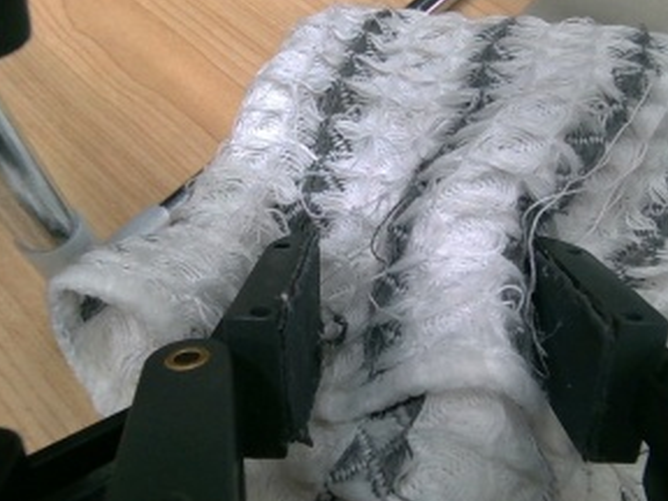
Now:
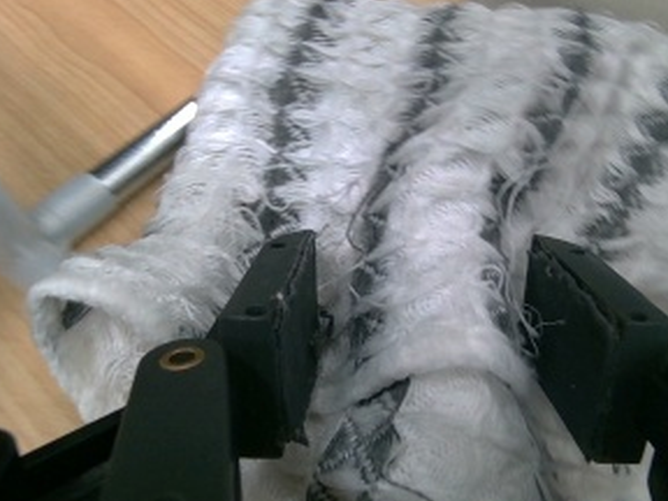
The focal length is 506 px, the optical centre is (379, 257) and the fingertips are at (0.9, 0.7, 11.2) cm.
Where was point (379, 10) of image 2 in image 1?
[433, 26]
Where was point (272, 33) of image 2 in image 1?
[327, 43]
